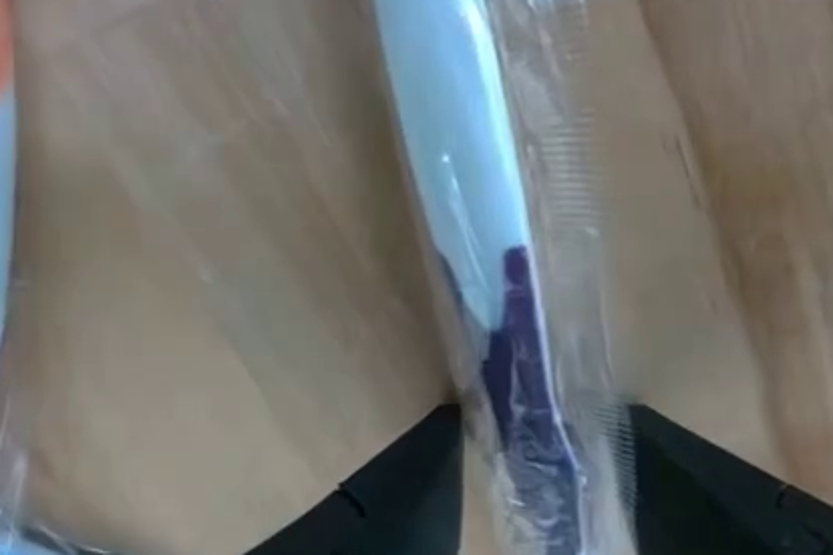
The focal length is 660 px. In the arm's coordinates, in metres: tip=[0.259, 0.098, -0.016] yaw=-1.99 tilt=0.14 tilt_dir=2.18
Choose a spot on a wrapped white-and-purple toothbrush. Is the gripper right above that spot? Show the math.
Wrapped white-and-purple toothbrush: at (495, 314)
Spot straight below the gripper: (557, 437)
Error right in the picture ≈ -0.009 m
Error up in the picture ≈ 0.028 m
Picture right, in the arm's axes = (cos(yaw), sin(yaw)) = (cos(-1.99), sin(-1.99)) = (-0.407, -0.913)
Picture up, in the arm's axes = (-sin(yaw), cos(yaw)) = (0.913, -0.407)
Move = error right × picture right + error up × picture up = -0.009 × (-0.407, -0.913) + 0.028 × (0.913, -0.407) = (0.029, -0.003) m
Target = tip + move = (0.259, 0.098) + (0.029, -0.003) = (0.288, 0.095) m
Distance to move = √(0.029² + (-0.003)²) = 0.029 m
Lined up (within 0.02 m)? 0.029 ≥ 0.02, so no
